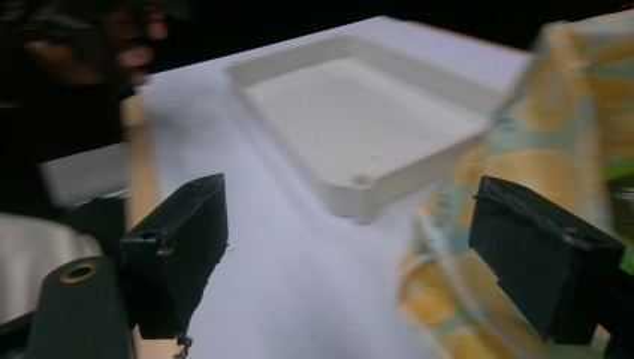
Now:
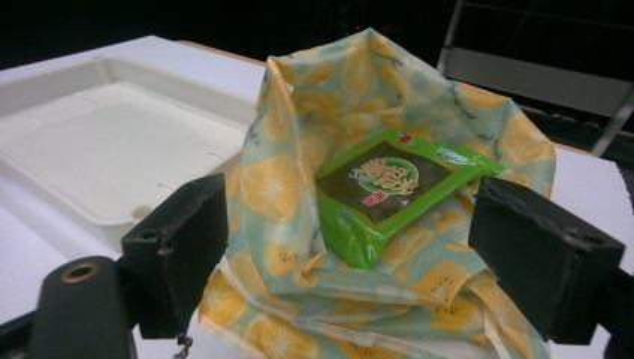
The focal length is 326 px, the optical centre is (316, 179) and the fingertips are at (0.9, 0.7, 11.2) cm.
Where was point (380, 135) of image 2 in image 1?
out of view
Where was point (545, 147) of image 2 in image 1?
out of view
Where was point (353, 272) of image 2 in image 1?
out of view
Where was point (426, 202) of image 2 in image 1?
out of view
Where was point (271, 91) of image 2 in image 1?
[546, 68]
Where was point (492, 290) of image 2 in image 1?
out of view
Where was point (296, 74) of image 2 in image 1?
[591, 46]
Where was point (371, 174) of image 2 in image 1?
out of view
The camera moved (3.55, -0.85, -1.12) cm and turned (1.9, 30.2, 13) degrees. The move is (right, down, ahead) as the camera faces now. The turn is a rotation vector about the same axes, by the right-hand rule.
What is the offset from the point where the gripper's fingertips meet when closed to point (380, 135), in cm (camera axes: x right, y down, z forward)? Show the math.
In image 1: out of view, so can't triangulate
Depth ≈ 32.6 cm
Right of the camera = (x − centre x) × depth / focal length = (380 − 316) × 32.6 / 326 = 6.4 cm
Down from the camera = (y − centre y) × depth / focal length = (135 − 179) × 32.6 / 326 = -4.4 cm
Offset = (right, down, depth) − fingertips = (6.4, -4.4, 32.6) − (0.9, 0.7, 11.2) = (5.5, -5.1, 21.4) cm
If I closed now, would that point be between the fingertips? no
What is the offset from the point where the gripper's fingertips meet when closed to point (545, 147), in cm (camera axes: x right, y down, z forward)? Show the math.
In image 1: out of view, so can't triangulate
Depth ≈ 25.0 cm
Right of the camera = (x − centre x) × depth / focal length = (545 − 316) × 25.0 / 326 = 17.6 cm
Down from the camera = (y − centre y) × depth / focal length = (147 − 179) × 25.0 / 326 = -2.5 cm
Offset = (right, down, depth) − fingertips = (17.6, -2.5, 25.0) − (0.9, 0.7, 11.2) = (16.7, -3.2, 13.8) cm
If I closed now, would that point be between the fingertips? no
